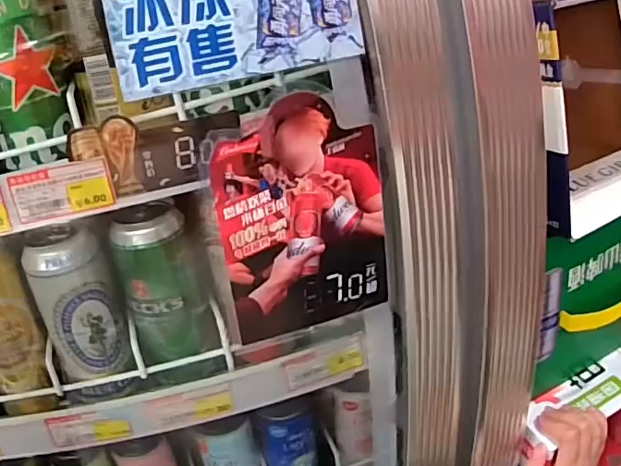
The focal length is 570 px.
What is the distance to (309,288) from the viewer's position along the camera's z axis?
0.335 meters

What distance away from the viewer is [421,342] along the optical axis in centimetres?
37.9

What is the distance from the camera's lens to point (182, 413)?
0.459 meters

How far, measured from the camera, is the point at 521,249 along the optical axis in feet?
1.231

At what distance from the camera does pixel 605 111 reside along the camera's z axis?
1.804 feet

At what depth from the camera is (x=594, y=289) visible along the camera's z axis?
484 mm

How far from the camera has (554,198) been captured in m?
0.403

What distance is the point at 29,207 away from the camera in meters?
0.351

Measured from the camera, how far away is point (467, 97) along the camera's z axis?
322 mm
